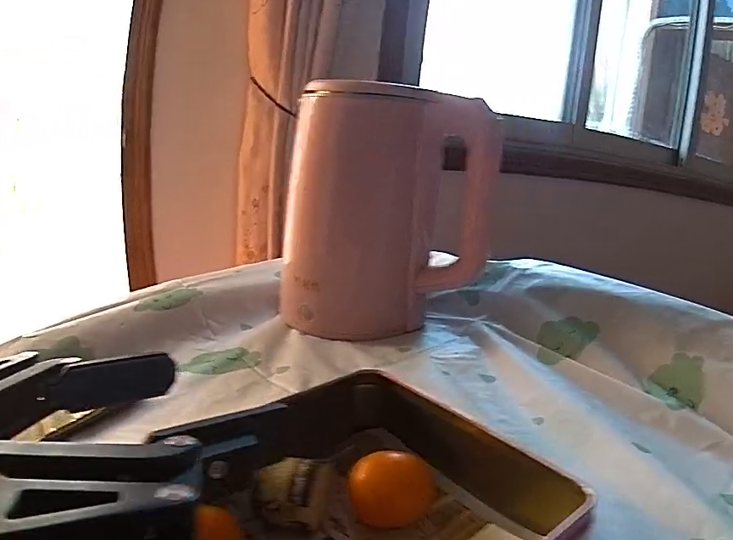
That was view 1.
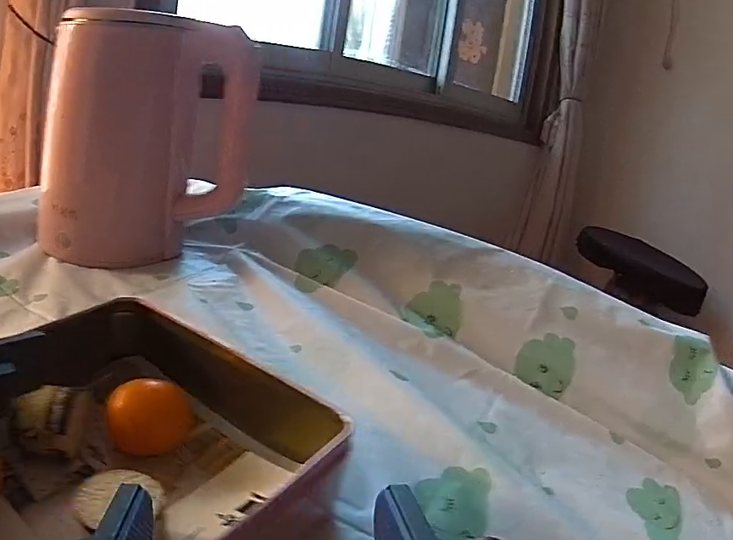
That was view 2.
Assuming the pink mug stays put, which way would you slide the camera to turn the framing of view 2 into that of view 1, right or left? Left
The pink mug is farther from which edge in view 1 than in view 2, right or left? Left
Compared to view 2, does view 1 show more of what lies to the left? Yes
